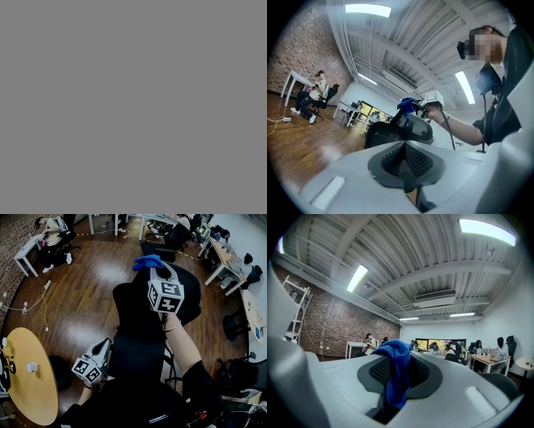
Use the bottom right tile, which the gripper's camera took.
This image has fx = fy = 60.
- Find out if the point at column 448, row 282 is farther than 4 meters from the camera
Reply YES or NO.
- NO
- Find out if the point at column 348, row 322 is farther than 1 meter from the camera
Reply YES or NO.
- YES
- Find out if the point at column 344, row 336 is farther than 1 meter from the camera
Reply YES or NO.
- YES
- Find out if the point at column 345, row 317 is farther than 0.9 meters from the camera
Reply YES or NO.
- YES
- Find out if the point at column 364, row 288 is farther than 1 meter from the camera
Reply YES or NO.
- YES
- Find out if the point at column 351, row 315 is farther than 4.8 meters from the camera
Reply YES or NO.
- NO
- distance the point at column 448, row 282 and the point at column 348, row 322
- ~3.99 meters
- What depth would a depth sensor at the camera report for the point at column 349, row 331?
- ~2.22 meters
